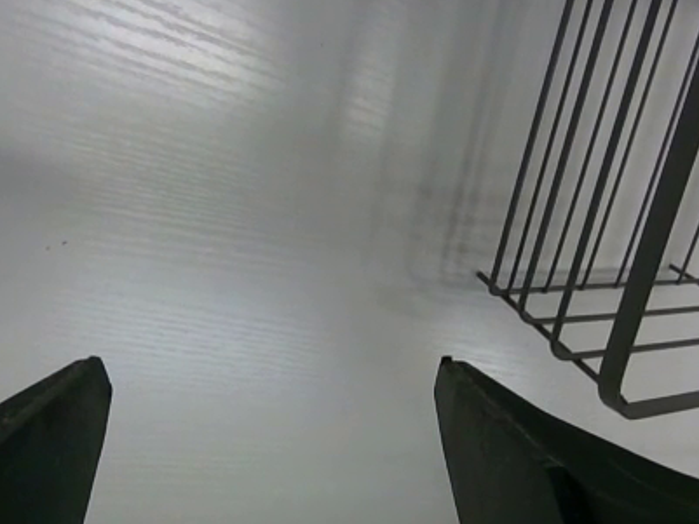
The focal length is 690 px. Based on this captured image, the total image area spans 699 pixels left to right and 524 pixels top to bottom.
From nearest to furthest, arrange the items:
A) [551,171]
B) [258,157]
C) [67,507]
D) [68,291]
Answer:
[67,507] < [68,291] < [258,157] < [551,171]

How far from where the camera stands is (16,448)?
0.10 m

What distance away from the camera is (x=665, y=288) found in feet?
1.56

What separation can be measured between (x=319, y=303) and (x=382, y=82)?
0.11 metres

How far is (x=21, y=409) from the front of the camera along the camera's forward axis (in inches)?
4.21

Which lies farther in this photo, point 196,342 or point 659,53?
point 659,53

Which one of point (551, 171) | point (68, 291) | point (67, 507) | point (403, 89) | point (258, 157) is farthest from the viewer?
point (551, 171)

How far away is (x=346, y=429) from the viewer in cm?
36.8

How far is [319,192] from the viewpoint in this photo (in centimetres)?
30.7

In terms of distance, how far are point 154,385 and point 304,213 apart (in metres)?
0.10

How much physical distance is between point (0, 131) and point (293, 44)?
0.12 meters

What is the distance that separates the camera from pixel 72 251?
256mm

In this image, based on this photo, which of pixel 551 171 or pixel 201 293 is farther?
pixel 551 171

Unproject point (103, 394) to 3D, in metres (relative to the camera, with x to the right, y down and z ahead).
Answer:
(-0.054, 0.029, 0.145)

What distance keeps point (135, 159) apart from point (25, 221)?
0.05m

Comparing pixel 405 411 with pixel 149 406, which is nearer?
pixel 149 406

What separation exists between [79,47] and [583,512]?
22.4 centimetres

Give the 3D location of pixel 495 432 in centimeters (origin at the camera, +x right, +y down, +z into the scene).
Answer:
(2.3, 2.7, 10.8)

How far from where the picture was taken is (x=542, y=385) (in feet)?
1.47

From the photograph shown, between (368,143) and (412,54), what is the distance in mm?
43

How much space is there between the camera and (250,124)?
27.8 cm

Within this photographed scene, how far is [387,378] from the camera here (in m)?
0.37

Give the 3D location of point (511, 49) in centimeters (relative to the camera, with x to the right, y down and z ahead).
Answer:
(7.7, -10.2, 33.7)
